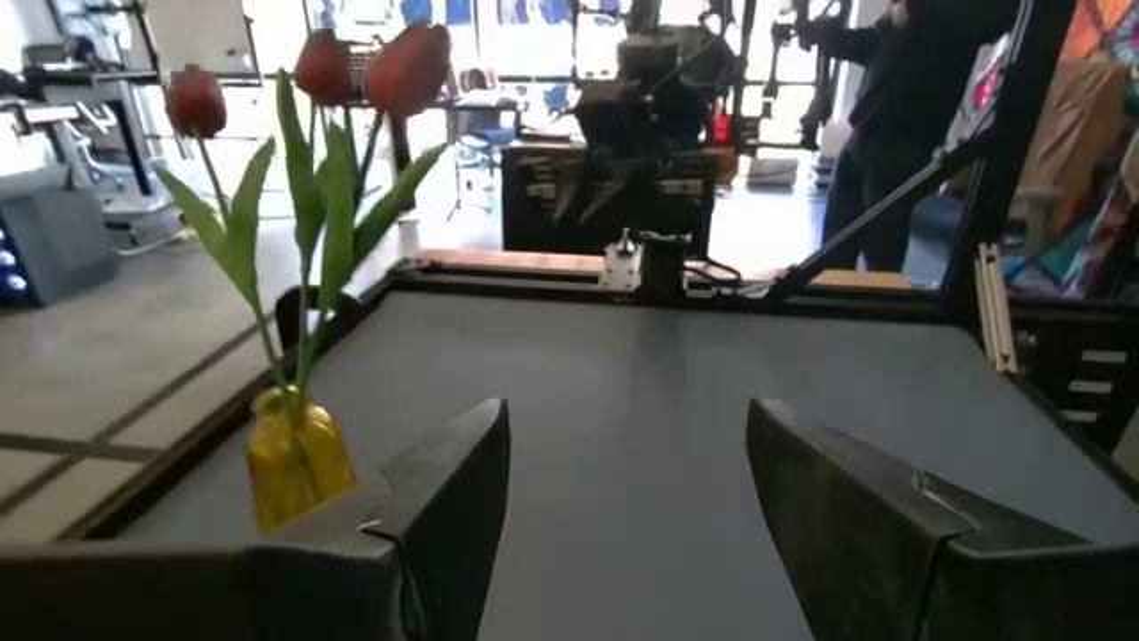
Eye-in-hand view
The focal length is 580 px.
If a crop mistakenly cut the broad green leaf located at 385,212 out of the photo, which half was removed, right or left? left
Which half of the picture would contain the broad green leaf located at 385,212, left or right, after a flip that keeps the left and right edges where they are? left
